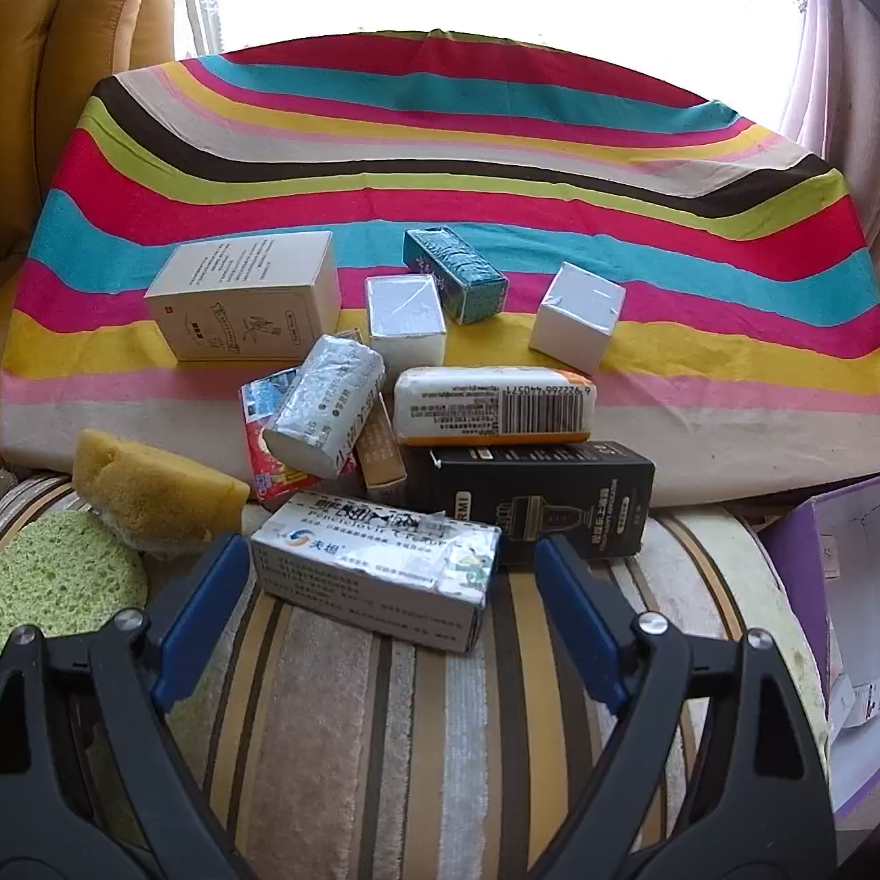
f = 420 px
Operator: What should the robot do to move the white cube at pixel (577,319) to where the teal box at pixel (455,271) is? Give the distances along the camera's left/right, up/down and forward/back.
Robot: left 56 mm / up 30 mm / forward 26 mm
Operator: Do you think the white barcode pack is narrow enough for the gripper fingers if they open to 61 mm?
Robot: yes
Operator: quick one: in the image, would the white barcode pack go down or up to get to the teal box at pixel (455,271)?
Robot: up
Operator: Judging by depth from the camera, is the striped cloth at pixel (455,170) closer or farther than the cream box at pixel (245,298)?
Robot: farther
Operator: Should the black box at pixel (543,495) go down or up in the frame in order to reach the striped cloth at pixel (455,170)?
Robot: up
Operator: relative to the cream box at pixel (245,298), is the black box at pixel (543,495) left or right in the picture?
Robot: right
Operator: Suppose the black box at pixel (543,495) doesn't move. Would the striped cloth at pixel (455,170) have to travel farther from the camera or closer to the camera to reach it?
Robot: closer
